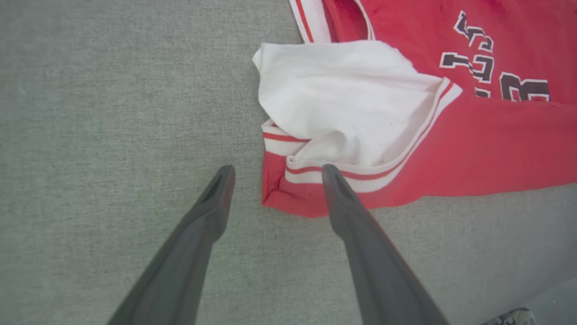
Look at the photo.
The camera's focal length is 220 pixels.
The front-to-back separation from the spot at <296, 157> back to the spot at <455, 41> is 0.052 m.
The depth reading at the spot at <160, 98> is 0.134 m.
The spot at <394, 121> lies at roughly 0.145 m from the camera.
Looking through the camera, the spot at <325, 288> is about 0.155 m away.
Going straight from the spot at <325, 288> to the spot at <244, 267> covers 0.061 m.
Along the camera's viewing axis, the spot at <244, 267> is 0.140 m out.
